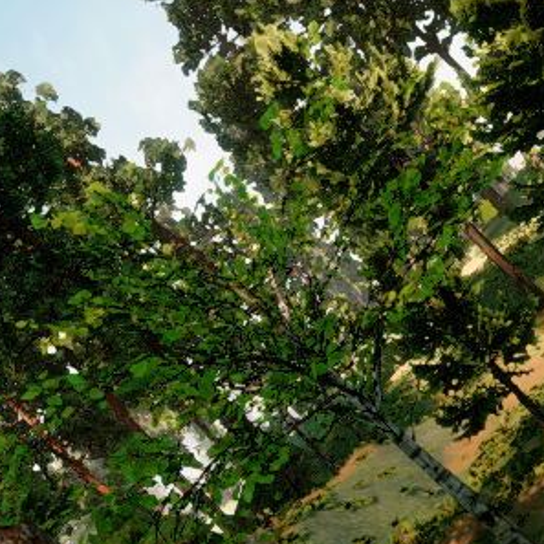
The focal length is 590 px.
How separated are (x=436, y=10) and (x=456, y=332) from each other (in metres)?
29.0

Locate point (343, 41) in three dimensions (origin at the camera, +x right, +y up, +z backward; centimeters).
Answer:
(461, 1326, -3682)

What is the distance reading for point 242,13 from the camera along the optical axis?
4828 centimetres

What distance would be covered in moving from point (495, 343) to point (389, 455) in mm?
9807

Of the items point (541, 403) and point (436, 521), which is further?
point (541, 403)

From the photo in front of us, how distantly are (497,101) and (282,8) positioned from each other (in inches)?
1822

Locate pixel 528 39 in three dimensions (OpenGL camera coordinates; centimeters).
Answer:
(265, 235, -603)

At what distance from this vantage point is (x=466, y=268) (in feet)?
135

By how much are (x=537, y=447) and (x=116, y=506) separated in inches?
416

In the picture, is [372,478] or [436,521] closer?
[436,521]

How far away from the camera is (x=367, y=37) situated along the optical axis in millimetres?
33973

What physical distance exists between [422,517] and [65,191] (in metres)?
42.1

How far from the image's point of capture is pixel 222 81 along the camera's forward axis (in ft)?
150

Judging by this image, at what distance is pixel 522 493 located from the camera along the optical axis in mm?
10038

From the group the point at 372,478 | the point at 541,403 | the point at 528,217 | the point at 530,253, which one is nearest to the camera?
the point at 528,217

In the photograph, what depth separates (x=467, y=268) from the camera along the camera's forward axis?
40742 millimetres

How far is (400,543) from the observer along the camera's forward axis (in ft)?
39.6

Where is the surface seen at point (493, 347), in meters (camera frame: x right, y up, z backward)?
(4.59, -1.53, -11.39)

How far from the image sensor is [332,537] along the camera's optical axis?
14.7 m

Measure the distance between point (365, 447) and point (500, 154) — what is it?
52.9ft

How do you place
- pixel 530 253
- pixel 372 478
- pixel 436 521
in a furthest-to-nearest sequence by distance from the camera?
pixel 530 253 > pixel 372 478 > pixel 436 521

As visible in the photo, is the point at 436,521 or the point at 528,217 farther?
the point at 436,521

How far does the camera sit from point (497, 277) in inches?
1225
